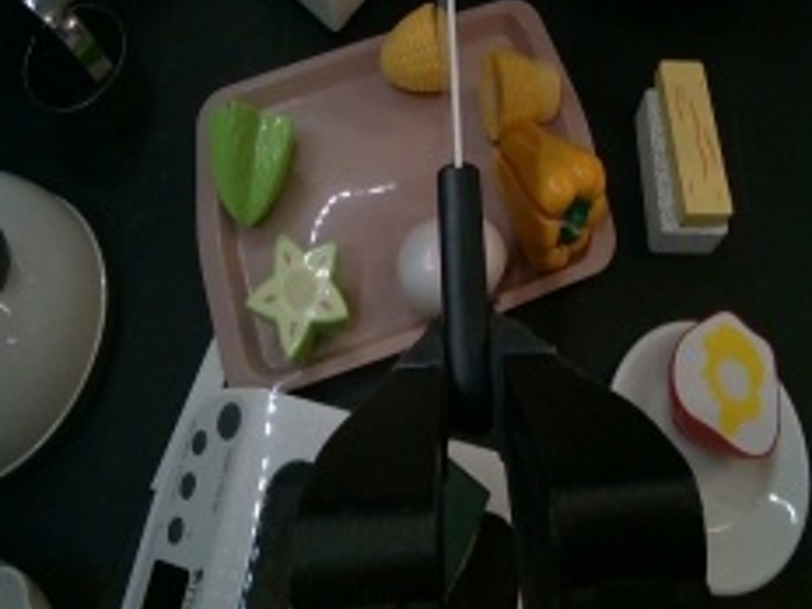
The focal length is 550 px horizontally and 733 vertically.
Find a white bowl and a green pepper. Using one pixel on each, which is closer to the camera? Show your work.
White bowl: pixel (29, 334), depth ≈ 22.7 cm
Green pepper: pixel (250, 159), depth ≈ 26.5 cm
Compare the depths: 22.7 < 26.5
Closer to the camera: white bowl
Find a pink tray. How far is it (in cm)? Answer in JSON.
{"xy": [351, 89], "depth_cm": 29.7}
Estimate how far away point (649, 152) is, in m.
0.279
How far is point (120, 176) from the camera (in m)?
0.281
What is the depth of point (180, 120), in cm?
29.0
